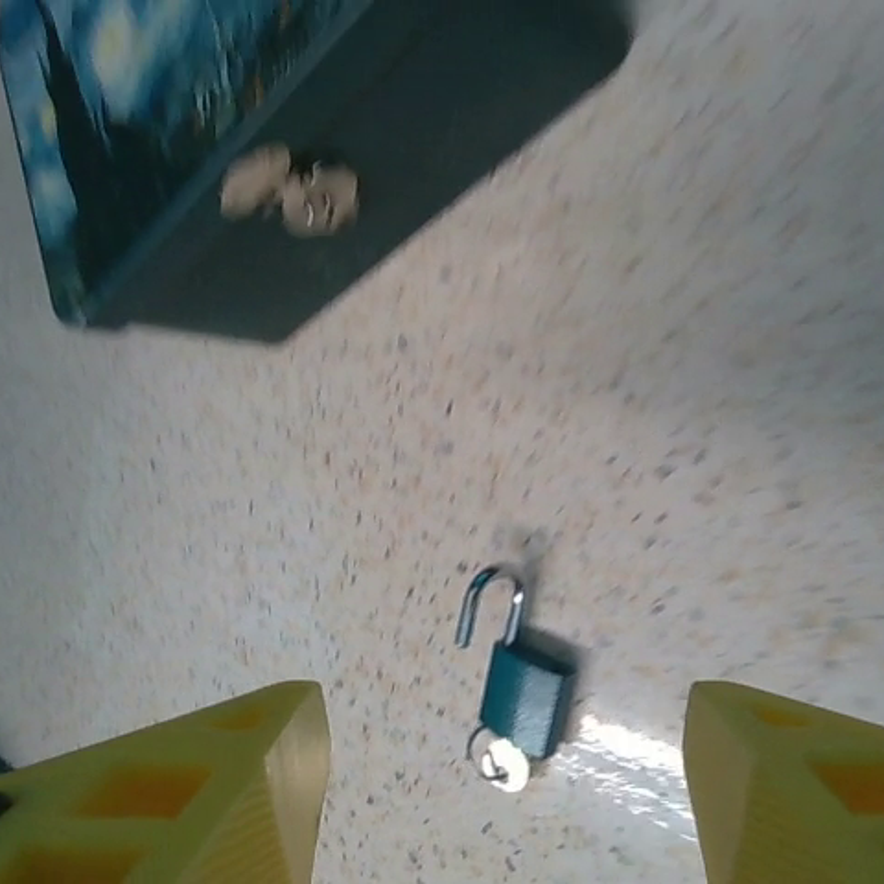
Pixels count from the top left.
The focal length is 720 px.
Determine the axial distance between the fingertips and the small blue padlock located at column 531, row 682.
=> The gripper's remaining advance to be level with the small blue padlock located at column 531, row 682 is 79 millimetres.
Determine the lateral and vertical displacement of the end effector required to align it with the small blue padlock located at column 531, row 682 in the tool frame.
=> To center the small blue padlock located at column 531, row 682 on the tool axis, the gripper moves 8 millimetres right and 71 millimetres down.
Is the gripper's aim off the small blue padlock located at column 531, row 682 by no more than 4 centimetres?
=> No
